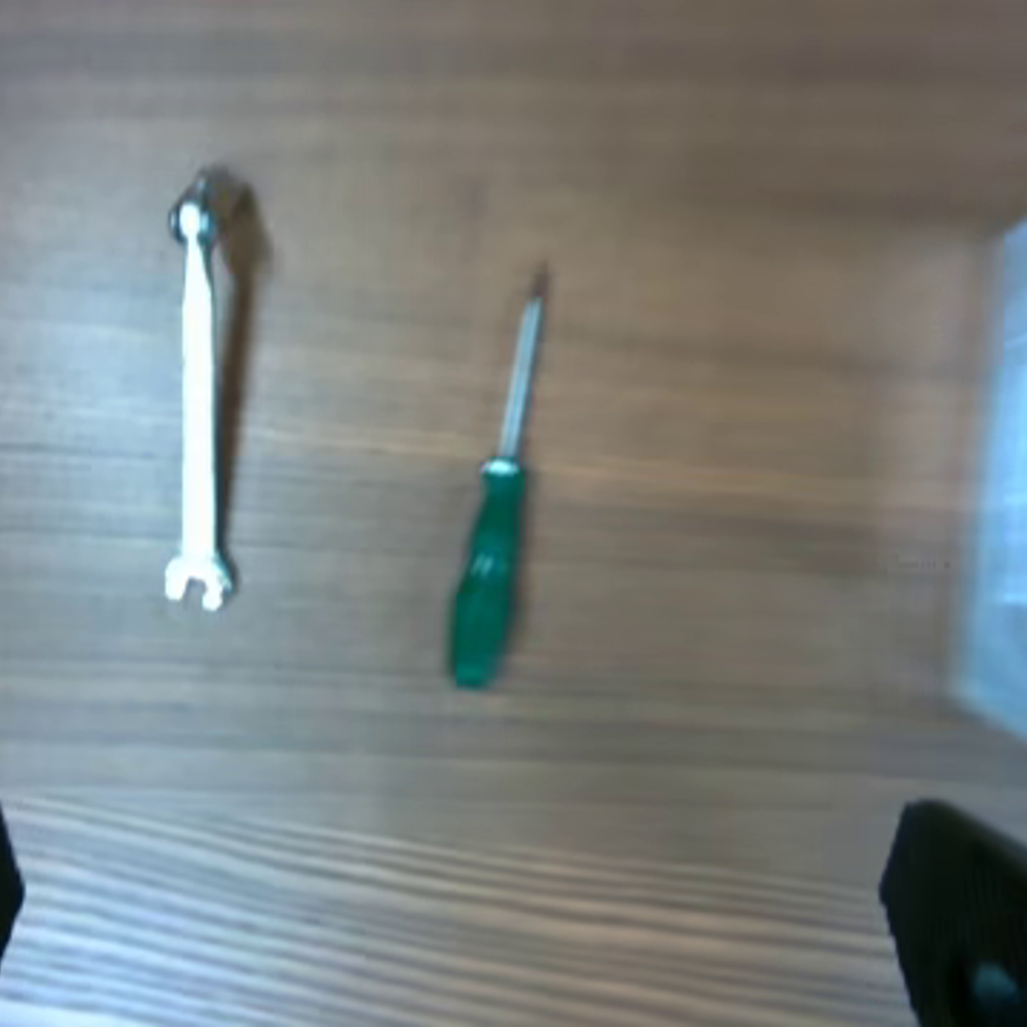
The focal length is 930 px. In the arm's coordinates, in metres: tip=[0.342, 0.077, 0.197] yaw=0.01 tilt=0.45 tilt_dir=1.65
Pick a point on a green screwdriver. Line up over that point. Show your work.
Green screwdriver: pixel (486, 589)
Where the gripper would land: (476, 621)
Error right in the image ≈ 0.003 m
Error up in the image ≈ 0.011 m
Image right, in the arm's axes = (cos(yaw), sin(yaw)) = (cos(0.01), sin(0.01)) = (1.000, 0.010)
Image up, in the arm's axes = (-sin(yaw), cos(yaw)) = (-0.010, 1.000)
Move = error right · image right + error up · image up = 0.003 · (1.000, 0.010) + 0.011 · (-0.010, 1.000) = (0.003, 0.011) m
New position = tip + move = (0.342, 0.077) + (0.003, 0.011) = (0.345, 0.088) m
Length of the move = √(0.003² + 0.011²) = 0.011 m
Already lined up (within 0.02 m)? 0.011 < 0.02, so yes
